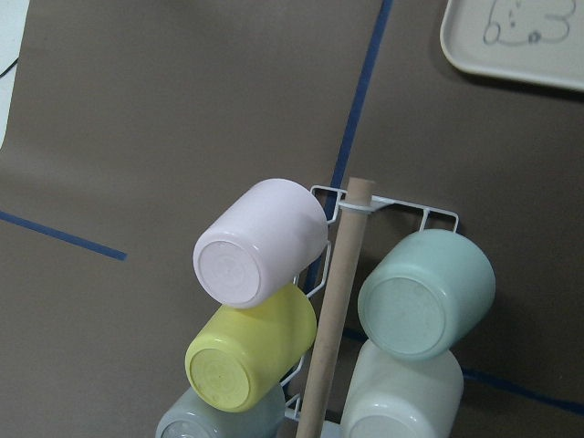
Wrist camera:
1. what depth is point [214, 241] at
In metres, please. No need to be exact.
0.26 metres.
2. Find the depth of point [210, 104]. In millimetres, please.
430 millimetres.
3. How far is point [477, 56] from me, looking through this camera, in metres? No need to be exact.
0.36 metres.
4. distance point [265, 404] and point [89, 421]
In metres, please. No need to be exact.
0.30 metres.
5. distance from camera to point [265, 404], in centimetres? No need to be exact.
31 centimetres.
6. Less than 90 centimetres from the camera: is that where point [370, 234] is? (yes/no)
Yes.
